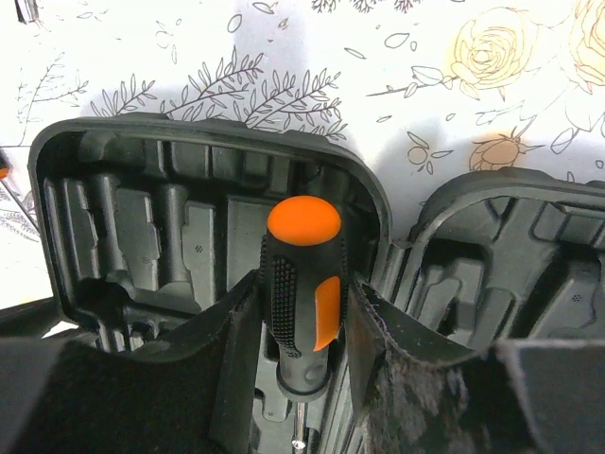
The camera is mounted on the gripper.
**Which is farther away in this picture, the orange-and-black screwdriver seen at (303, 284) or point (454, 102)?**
Point (454, 102), by depth.

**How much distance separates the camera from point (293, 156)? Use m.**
Maybe 0.130 meters.

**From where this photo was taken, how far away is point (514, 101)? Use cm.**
Looks like 13.5 centimeters.

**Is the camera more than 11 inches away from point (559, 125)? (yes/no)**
No

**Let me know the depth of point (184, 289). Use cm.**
Roughly 17.3 centimeters.

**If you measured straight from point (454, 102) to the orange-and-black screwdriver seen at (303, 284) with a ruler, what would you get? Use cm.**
About 8.8 centimeters, straight-line.

